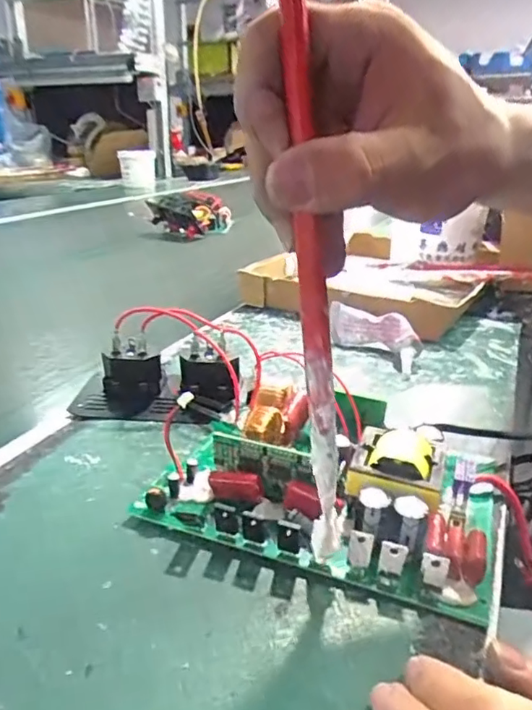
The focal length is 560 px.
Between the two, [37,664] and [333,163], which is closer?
[333,163]

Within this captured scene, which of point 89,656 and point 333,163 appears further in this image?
point 89,656

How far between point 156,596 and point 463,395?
10.90 inches

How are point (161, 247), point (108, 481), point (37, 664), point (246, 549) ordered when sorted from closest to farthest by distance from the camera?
1. point (37, 664)
2. point (246, 549)
3. point (108, 481)
4. point (161, 247)

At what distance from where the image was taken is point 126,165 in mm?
2255

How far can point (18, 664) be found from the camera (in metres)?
0.205

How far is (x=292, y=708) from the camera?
0.638 ft

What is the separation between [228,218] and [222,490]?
3.514 feet

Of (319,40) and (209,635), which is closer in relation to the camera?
(319,40)

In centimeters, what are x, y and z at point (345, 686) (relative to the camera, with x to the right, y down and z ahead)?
(2.9, 12.1, 20.3)

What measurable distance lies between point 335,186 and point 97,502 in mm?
206

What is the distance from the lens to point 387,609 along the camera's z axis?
0.234 m

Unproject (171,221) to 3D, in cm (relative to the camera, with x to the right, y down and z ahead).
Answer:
(-20.0, -28.3, 118.1)

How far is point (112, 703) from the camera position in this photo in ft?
0.635

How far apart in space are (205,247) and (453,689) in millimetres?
1061

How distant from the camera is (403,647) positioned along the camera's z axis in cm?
21.8

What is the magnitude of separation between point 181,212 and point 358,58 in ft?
3.238

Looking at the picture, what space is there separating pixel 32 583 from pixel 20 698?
54mm

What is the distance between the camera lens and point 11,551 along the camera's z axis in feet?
0.848

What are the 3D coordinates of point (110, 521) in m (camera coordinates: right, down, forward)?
(-0.079, 0.084, 0.281)

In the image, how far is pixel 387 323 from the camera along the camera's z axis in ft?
1.616

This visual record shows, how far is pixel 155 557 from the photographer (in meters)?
0.259

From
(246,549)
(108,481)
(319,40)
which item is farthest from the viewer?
(108,481)
